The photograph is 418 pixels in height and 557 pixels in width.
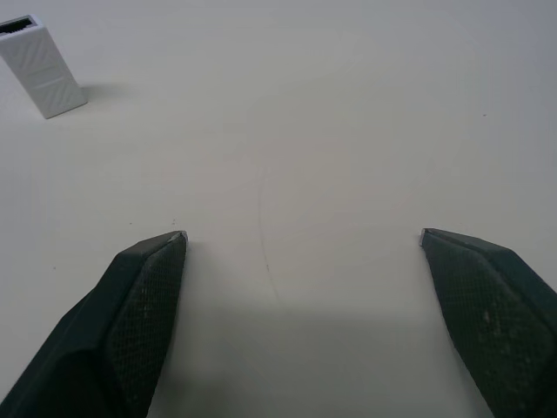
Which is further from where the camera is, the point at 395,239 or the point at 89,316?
the point at 395,239

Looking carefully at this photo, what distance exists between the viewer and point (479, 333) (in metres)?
0.07

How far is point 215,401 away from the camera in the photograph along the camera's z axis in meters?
0.08

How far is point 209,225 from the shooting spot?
0.359 ft

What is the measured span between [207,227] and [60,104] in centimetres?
9.4

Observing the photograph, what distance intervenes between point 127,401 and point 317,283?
5.5cm

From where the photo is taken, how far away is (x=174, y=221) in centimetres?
11.0

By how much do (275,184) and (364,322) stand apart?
0.05m

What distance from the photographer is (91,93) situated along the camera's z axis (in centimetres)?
15.8

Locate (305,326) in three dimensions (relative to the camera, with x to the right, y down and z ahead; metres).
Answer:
(0.007, 0.031, 0.092)

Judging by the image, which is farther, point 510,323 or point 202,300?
point 202,300

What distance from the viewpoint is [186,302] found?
93mm

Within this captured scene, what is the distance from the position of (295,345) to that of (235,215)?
44mm

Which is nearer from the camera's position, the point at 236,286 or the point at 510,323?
the point at 510,323

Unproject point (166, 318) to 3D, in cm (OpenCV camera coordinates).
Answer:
(-2.6, 2.5, 8.0)

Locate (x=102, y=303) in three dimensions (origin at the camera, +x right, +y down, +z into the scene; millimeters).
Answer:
(-32, 17, 62)

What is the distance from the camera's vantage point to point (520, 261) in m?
0.07

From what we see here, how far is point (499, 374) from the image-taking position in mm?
66

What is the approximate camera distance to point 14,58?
12.7 cm

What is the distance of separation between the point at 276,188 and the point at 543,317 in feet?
0.26

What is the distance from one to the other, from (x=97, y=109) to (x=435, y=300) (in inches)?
6.03
